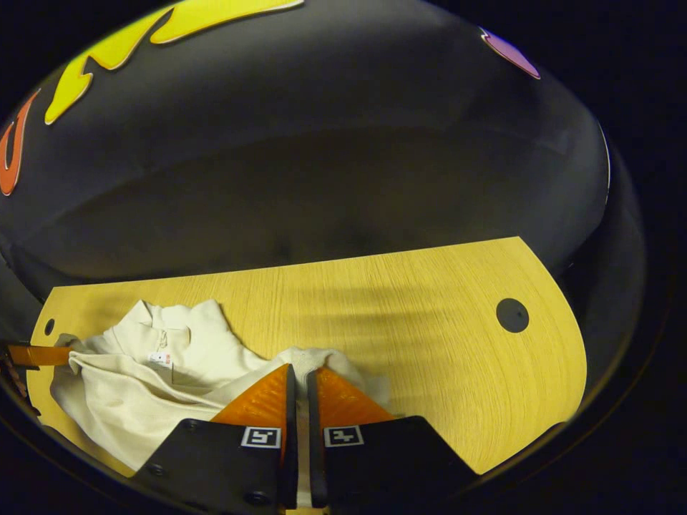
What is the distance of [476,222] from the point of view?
0.329m

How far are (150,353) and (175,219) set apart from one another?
21.0 centimetres

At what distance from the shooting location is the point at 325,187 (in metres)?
0.248

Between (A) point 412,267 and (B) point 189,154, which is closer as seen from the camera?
(B) point 189,154

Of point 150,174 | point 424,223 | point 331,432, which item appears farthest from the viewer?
point 424,223

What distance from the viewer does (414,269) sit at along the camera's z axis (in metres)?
0.319

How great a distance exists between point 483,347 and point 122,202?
0.509 m

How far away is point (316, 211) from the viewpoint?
272 millimetres

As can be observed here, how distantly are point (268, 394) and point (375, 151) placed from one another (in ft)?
0.848

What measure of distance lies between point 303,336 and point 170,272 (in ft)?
0.866

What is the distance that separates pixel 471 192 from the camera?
282mm

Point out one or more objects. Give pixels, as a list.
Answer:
- garment [142,385]

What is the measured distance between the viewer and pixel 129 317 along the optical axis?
0.214 metres

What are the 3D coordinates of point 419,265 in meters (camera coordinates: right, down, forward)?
(0.113, 0.013, 0.324)

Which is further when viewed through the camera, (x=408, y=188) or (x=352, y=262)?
(x=352, y=262)

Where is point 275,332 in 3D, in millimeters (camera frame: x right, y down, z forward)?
(-76, 98, 242)

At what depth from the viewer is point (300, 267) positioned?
1.068 feet

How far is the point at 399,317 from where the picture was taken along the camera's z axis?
0.258m
